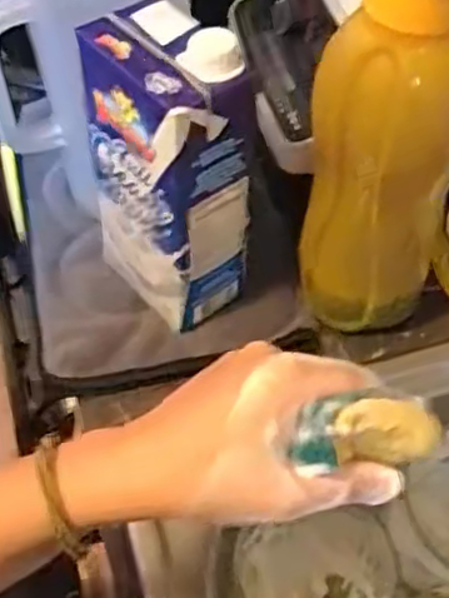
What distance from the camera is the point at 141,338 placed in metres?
0.539

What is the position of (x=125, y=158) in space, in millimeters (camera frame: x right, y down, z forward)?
(-57, -81, 453)

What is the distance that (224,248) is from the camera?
49.6 centimetres

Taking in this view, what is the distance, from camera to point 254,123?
48.1 cm

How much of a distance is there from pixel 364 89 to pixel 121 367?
23.9 centimetres

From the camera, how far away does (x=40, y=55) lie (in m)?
0.503

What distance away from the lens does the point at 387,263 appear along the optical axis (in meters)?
0.479

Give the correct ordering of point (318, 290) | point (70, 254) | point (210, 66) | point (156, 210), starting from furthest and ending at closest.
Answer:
point (70, 254)
point (318, 290)
point (156, 210)
point (210, 66)

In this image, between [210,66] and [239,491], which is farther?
[210,66]

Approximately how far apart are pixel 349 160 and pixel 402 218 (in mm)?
45

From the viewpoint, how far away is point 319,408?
1.128ft

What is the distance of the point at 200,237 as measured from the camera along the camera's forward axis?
47.1 cm

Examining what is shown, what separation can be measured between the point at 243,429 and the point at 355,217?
6.74 inches

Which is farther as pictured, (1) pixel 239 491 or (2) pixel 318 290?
(2) pixel 318 290

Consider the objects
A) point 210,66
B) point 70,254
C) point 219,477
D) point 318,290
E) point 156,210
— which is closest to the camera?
point 219,477

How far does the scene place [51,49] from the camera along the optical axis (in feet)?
1.609

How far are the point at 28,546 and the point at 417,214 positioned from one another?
0.264m

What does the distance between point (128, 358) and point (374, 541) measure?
0.647ft

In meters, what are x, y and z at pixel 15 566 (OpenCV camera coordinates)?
(-0.092, 0.116, 0.360)

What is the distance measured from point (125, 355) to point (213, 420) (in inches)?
7.60

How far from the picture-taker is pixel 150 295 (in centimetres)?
53.2

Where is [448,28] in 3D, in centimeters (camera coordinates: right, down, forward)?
(10.3, -12.5, 36.1)

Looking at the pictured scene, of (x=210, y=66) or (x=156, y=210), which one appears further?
(x=156, y=210)
